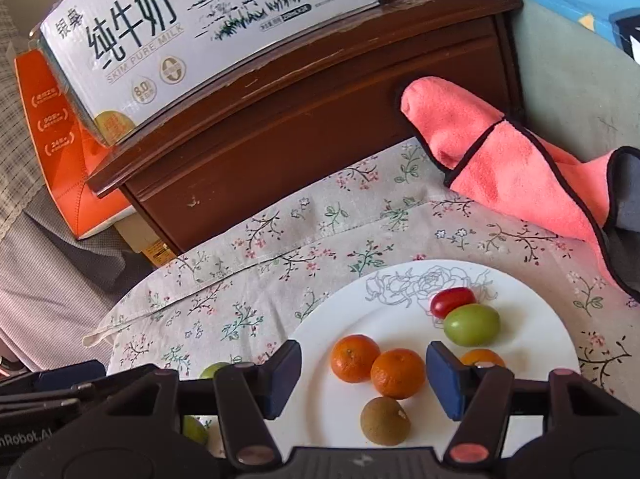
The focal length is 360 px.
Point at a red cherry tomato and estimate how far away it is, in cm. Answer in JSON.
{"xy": [449, 299], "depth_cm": 24.4}
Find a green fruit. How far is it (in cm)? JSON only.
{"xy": [470, 326], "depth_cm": 21.9}
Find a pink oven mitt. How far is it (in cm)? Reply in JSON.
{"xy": [616, 203], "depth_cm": 23.3}
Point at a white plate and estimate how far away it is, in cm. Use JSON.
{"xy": [384, 306], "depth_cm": 27.9}
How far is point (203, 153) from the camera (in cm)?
34.4
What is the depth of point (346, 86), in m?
0.326
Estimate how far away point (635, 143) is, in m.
0.214
